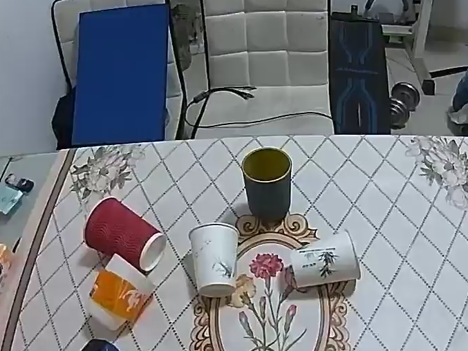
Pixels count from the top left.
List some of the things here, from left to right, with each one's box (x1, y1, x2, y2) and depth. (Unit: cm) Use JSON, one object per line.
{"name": "blue board", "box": [72, 3, 169, 146], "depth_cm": 114.5}
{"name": "red paper cup", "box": [84, 198, 166, 272], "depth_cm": 58.3}
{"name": "orange and white cup", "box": [87, 254, 155, 331], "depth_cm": 53.1}
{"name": "white paper cup", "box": [189, 223, 238, 297], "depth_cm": 57.8}
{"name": "dark green cup", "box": [242, 148, 292, 225], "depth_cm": 63.8}
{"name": "white paper cup", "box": [288, 231, 361, 288], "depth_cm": 56.9}
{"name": "blue board", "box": [328, 12, 391, 135], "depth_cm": 181.3}

